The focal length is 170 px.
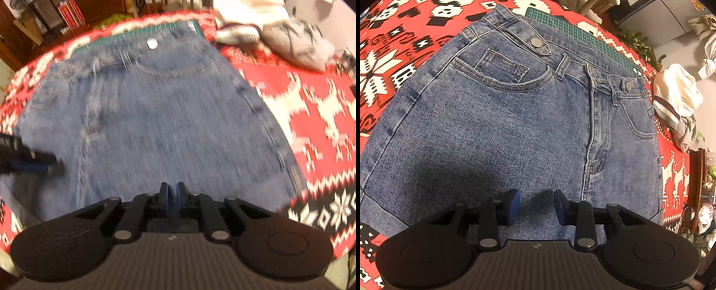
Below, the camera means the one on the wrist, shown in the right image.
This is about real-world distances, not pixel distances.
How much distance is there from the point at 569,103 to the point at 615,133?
0.290ft

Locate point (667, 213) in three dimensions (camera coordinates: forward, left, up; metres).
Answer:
(0.318, -0.345, -0.151)

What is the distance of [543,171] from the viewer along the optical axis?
17.9 centimetres

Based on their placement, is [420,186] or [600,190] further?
[600,190]

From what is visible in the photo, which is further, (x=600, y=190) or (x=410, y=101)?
(x=600, y=190)

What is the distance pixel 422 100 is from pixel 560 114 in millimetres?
156

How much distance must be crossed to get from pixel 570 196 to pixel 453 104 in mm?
163

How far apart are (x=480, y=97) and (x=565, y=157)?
114 mm

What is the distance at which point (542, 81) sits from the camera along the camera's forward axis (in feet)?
0.589

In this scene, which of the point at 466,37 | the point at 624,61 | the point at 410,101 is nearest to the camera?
the point at 410,101

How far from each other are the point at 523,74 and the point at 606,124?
13.1cm

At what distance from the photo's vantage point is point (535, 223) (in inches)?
6.79

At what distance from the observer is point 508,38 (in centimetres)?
17.1

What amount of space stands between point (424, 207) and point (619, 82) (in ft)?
1.085

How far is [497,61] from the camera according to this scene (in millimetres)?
166

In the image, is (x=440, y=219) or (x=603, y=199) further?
(x=603, y=199)

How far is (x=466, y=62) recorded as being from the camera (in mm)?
153

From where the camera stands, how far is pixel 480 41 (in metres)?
0.157

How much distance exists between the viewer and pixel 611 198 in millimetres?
218

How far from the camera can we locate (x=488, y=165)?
15.7 centimetres

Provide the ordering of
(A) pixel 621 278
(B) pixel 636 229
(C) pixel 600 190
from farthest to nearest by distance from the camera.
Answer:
1. (C) pixel 600 190
2. (B) pixel 636 229
3. (A) pixel 621 278

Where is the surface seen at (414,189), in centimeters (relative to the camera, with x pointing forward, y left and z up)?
(12.7, 12.1, -3.3)

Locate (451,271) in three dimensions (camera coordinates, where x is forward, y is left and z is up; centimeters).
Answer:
(3.9, 2.8, -3.8)
